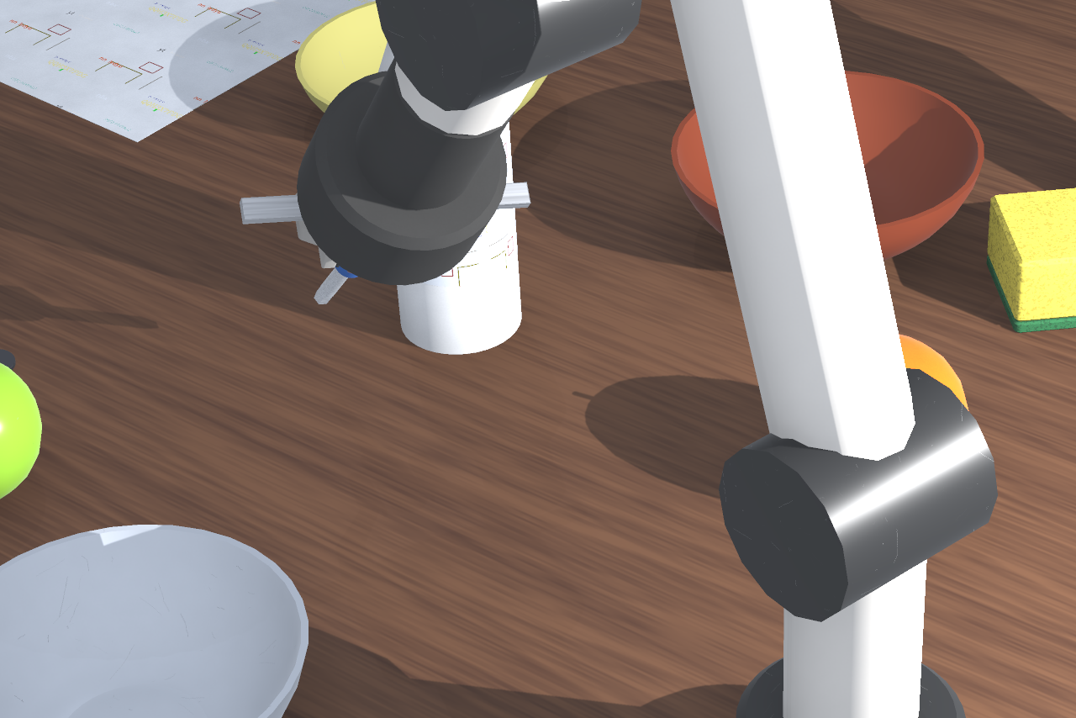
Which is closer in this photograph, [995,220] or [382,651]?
[382,651]

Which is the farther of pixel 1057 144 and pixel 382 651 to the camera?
pixel 1057 144

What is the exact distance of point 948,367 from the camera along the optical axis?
3.644 feet

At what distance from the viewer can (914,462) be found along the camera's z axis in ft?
2.900

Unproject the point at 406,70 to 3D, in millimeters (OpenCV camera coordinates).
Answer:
(-48, -106, 938)

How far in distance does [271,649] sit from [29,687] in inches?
4.00

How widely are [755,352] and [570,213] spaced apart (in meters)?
0.462

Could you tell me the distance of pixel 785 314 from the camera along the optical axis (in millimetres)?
862

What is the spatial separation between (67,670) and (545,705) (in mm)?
199

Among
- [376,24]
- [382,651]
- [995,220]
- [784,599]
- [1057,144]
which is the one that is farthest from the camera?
[376,24]

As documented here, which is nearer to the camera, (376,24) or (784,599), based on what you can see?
(784,599)

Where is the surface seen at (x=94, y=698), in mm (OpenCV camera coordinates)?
(-182, 139, 1048)

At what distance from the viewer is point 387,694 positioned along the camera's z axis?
1.047 meters

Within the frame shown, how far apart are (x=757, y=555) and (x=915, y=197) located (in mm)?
446

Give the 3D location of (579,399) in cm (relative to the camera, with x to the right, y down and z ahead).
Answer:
(2.0, 1.9, 120.4)

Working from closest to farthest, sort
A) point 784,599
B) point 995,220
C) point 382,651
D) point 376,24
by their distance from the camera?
point 784,599 → point 382,651 → point 995,220 → point 376,24

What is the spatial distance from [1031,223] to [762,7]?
446mm

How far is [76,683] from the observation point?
1.054m

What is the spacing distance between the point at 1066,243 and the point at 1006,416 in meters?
0.098

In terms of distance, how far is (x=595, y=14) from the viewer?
3.003ft

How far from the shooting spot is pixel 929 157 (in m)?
1.321

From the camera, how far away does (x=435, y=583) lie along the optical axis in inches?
43.38

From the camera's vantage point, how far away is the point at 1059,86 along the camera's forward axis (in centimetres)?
141.7
